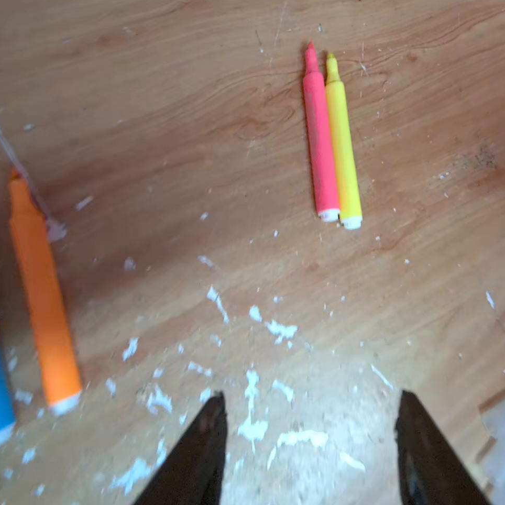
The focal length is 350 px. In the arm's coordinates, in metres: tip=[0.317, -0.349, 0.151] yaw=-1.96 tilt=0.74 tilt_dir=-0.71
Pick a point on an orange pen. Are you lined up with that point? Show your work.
Orange pen: at (42, 291)
Going straight down, the gripper lands at: (243, 351)
Gap right in the image: about -0.108 m
Gap up in the image: about 0.034 m
Image right, in the arm's axes = (cos(yaw), sin(yaw)) = (cos(-1.96), sin(-1.96)) = (-0.379, -0.925)
Image up, in the arm's axes = (-sin(yaw), cos(yaw)) = (0.925, -0.379)
Move = gap right * image right + gap up * image up = -0.108 * (-0.379, -0.925) + 0.034 * (0.925, -0.379) = (0.072, 0.087) m
New position = tip + move = (0.317, -0.349) + (0.072, 0.087) = (0.389, -0.262) m
Distance to move = sqrt(0.072^2 + 0.087^2) = 0.113 m
Lined up (within 0.02 m)? 0.113 >= 0.02, so no
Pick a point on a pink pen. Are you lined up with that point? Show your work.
Pink pen: at (321, 138)
Going straight down, the gripper lands at: (243, 351)
Gap right in the image: about 0.048 m
Gap up in the image: about 0.130 m
Image right, in the arm's axes = (cos(yaw), sin(yaw)) = (cos(-1.96), sin(-1.96)) = (-0.379, -0.925)
Image up, in the arm's axes = (-sin(yaw), cos(yaw)) = (0.925, -0.379)
Move = gap right * image right + gap up * image up = 0.048 * (-0.379, -0.925) + 0.130 * (0.925, -0.379) = (0.102, -0.094) m
New position = tip + move = (0.317, -0.349) + (0.102, -0.094) = (0.419, -0.443) m
Distance to move = sqrt(0.102^2 + (-0.094)^2) = 0.139 m
Lined up (within 0.02 m)? 0.139 >= 0.02, so no
